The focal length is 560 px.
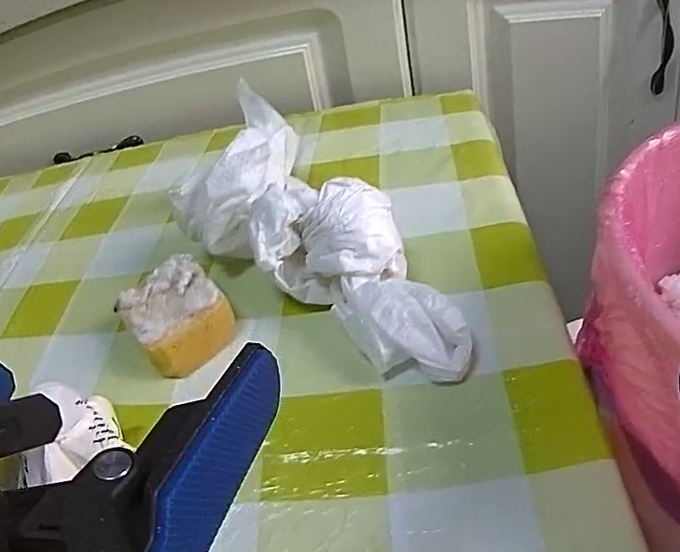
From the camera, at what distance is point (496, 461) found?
0.218 m

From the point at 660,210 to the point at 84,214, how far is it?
45.7cm

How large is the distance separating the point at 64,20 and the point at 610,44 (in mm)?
578

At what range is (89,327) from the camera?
1.137ft

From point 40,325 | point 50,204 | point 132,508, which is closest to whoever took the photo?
point 132,508

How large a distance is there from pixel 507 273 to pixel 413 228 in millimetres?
75

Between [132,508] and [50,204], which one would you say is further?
[50,204]

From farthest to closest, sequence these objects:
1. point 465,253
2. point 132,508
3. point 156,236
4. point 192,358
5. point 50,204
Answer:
1. point 50,204
2. point 156,236
3. point 465,253
4. point 192,358
5. point 132,508

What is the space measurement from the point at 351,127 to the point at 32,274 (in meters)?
0.308

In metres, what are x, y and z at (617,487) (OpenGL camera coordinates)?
(0.105, -0.089, -0.193)

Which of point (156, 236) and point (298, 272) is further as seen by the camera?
point (156, 236)

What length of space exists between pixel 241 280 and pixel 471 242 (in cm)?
14.4

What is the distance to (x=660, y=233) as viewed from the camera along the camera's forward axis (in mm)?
276

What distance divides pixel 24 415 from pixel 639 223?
0.940 ft

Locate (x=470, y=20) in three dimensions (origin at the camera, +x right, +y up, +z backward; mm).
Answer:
(118, 244, -486)

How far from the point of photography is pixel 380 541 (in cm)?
20.4

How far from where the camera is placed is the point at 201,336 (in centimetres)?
29.4

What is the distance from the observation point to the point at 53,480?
0.663 ft

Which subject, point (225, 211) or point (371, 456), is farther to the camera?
point (225, 211)

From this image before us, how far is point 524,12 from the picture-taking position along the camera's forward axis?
477mm

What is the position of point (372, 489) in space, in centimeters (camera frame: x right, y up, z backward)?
(1.0, -8.9, -22.3)

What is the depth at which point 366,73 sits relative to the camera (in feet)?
1.738

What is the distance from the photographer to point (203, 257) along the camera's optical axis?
37.8 centimetres
